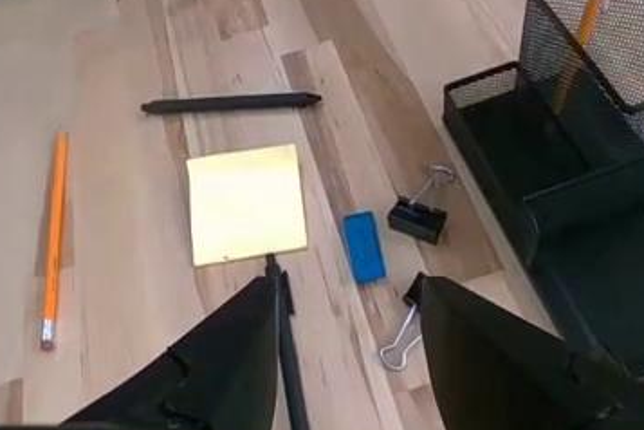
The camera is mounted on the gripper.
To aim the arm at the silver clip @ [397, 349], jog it 0.044 metres to the right and 0.143 metres down.
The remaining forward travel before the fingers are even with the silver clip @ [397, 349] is 0.188 metres.
